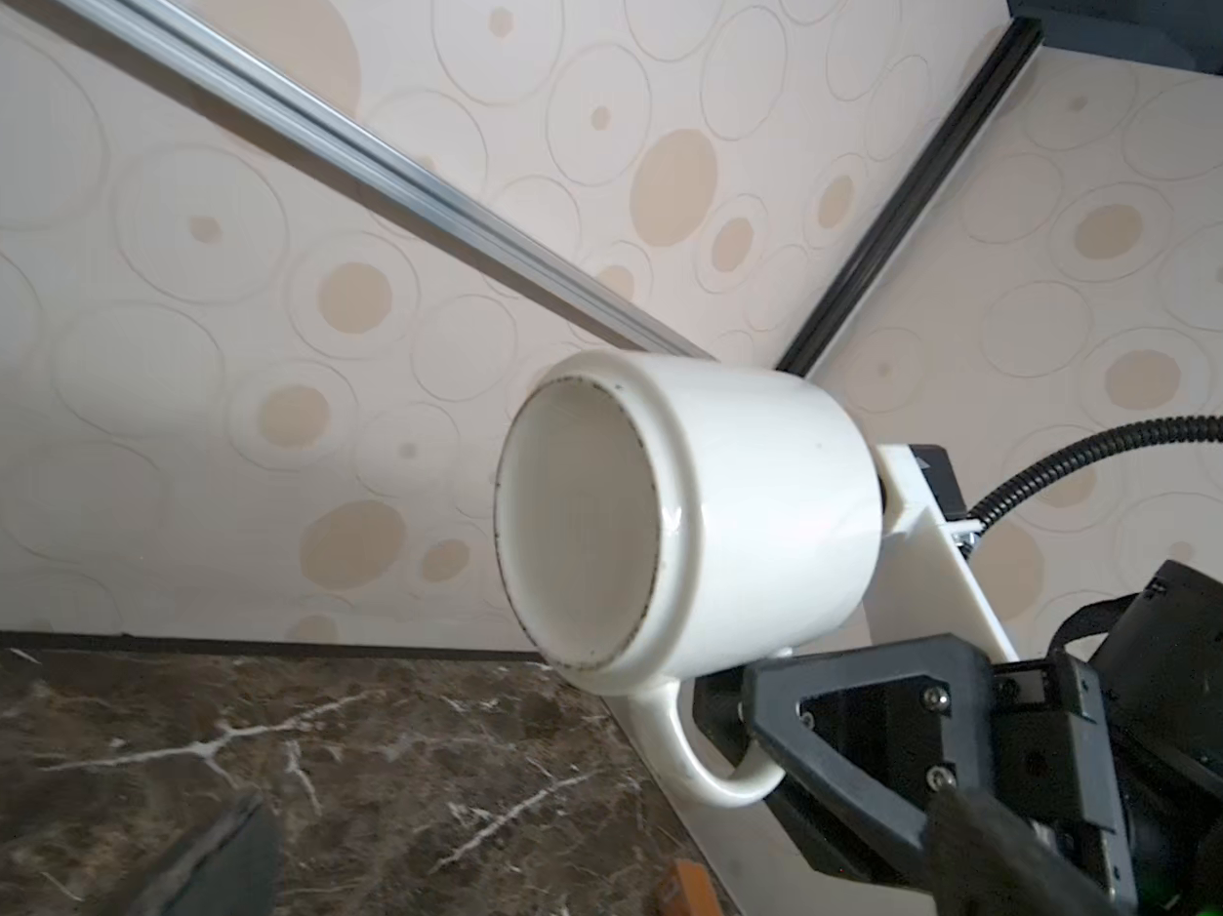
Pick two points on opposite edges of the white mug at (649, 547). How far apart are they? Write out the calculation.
Real span ≈ 10.1 cm
Endpoints: (497, 479), (834, 629)
Span in pixels = √((834 − 497)² + (629 − 479)²) = 369 px
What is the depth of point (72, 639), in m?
0.525
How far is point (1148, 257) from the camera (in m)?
0.658
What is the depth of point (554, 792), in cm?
69.2
